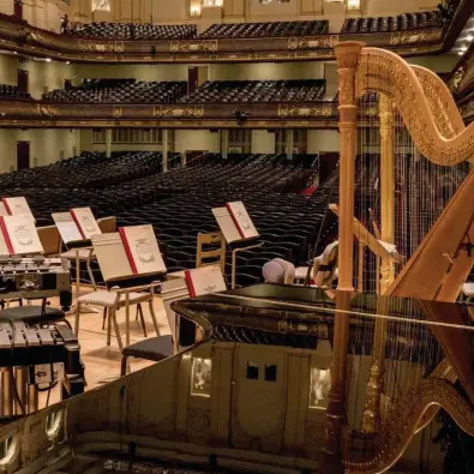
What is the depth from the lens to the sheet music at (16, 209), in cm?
713.5
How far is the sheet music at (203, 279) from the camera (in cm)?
367.8
